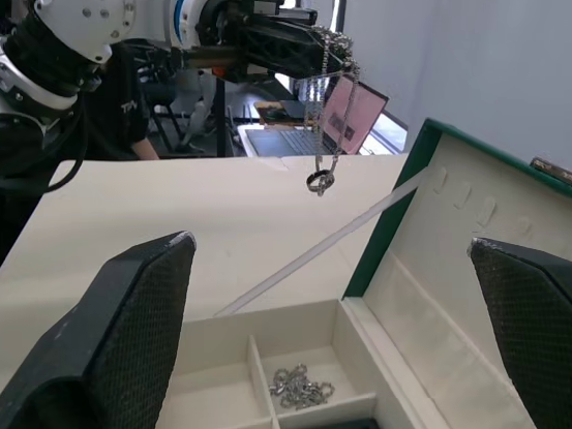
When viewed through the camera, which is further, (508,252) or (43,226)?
(43,226)

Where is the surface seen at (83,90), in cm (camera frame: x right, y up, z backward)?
(-16.3, 10.0, -33.0)

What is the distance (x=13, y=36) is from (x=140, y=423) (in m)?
0.325

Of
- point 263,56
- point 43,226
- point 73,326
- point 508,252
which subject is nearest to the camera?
point 73,326

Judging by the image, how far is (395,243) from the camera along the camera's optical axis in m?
0.330

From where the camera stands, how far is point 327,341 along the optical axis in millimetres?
362

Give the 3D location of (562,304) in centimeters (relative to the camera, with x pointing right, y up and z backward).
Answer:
(4.8, -1.5, -6.7)

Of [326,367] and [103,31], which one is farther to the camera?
[326,367]

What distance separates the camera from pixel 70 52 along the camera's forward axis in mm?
296

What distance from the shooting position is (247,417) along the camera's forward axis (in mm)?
304

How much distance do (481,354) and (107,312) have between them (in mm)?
239

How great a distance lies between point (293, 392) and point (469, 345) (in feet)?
0.479

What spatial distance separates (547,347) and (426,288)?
22.9cm

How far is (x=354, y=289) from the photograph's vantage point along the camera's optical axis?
0.352m

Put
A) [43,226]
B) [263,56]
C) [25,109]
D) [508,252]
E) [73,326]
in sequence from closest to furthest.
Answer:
[73,326] → [508,252] → [263,56] → [25,109] → [43,226]

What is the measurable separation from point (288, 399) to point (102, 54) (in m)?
0.302

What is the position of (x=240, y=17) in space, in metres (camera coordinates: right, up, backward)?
(-0.029, 0.126, -0.257)

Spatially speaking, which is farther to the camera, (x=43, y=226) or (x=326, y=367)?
(x=43, y=226)

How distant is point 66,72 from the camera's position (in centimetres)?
30.4

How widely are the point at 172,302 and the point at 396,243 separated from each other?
0.269m

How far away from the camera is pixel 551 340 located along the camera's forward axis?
7.0cm

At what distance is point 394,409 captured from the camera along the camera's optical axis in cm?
27.0

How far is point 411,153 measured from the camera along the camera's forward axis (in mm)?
309
